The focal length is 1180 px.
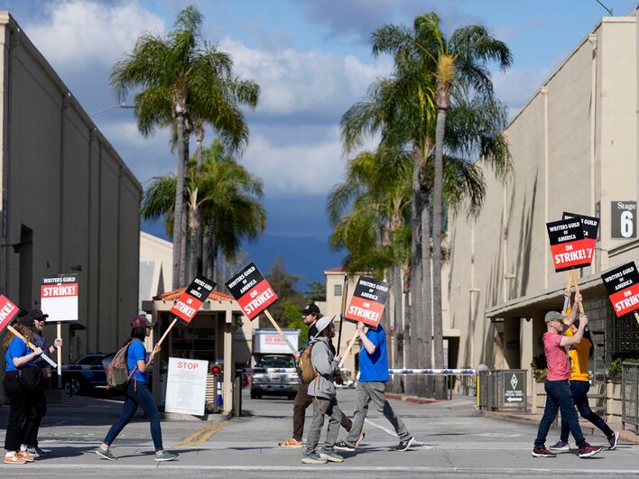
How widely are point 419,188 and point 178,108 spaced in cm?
971

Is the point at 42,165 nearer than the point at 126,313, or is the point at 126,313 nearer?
the point at 42,165

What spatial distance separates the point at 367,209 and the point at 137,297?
70.4 feet

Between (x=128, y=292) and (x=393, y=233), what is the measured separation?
20.0m

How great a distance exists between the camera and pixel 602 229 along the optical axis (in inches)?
1441

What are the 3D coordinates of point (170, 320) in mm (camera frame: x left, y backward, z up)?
(3648, -28890, -1984)

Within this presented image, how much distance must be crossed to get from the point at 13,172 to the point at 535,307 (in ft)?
58.7

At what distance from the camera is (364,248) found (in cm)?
5879

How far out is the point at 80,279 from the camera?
5373 cm

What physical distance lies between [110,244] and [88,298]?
8555 millimetres

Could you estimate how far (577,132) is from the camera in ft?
131

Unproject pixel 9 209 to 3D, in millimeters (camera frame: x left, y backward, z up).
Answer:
(10195, -38833, 980)

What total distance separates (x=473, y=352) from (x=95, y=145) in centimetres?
2141

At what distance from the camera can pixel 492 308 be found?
41055mm

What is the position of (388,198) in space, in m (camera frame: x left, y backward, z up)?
(-3.43, -58.93, 2.02)

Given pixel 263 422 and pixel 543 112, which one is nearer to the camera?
pixel 263 422

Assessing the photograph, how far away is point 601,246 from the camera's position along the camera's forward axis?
120 ft

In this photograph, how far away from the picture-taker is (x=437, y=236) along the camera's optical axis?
41.8 m

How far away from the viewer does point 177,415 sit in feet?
86.9

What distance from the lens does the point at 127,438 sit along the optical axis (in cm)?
1929

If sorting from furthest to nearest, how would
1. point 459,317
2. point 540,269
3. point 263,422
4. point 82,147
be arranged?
1. point 459,317
2. point 82,147
3. point 540,269
4. point 263,422

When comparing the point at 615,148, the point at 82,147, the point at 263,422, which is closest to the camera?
the point at 263,422

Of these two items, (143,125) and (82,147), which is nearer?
(143,125)
